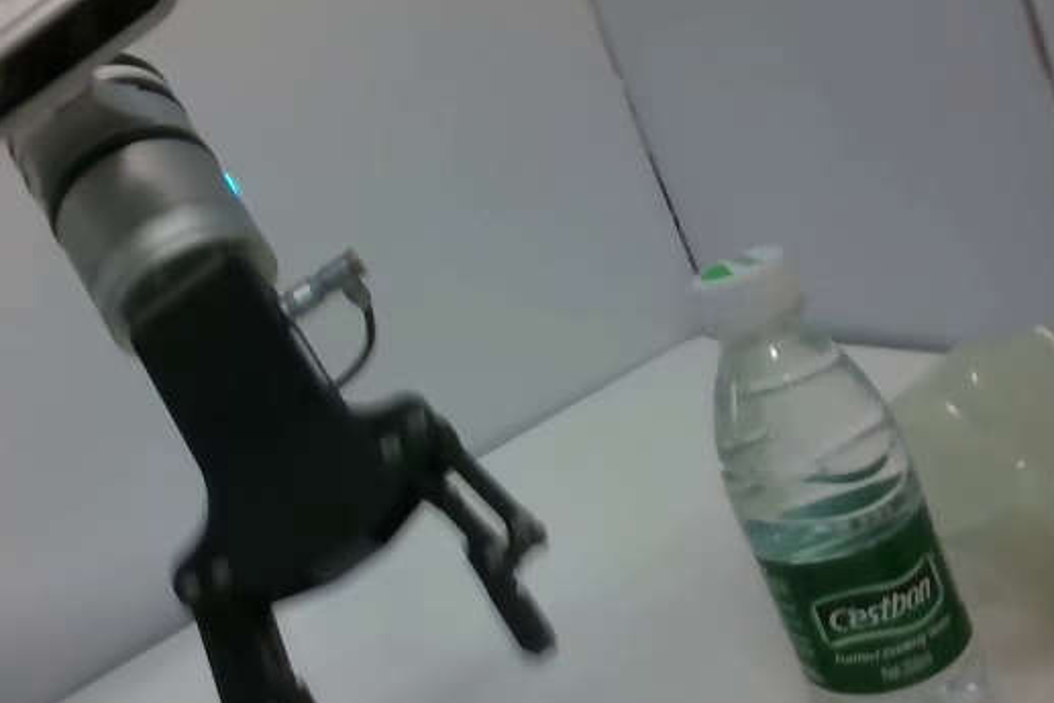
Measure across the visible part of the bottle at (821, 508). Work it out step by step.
True size ≈ 5.6 cm
Edge pixels: (748, 539), (914, 470)
Apparent size = √((914 - 748)² + (539 - 470)²) = 180 px
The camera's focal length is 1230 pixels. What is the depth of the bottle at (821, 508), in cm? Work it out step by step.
Depth = focal length · true size / apparent size = 1230 · 5.6 / 180 = 38.3 cm
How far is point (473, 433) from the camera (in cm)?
92.1
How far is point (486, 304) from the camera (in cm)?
90.6
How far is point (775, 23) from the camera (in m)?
0.718
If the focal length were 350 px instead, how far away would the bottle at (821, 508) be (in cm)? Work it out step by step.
Depth = focal length · true size / apparent size = 350 · 5.6 / 180 = 10.9 cm
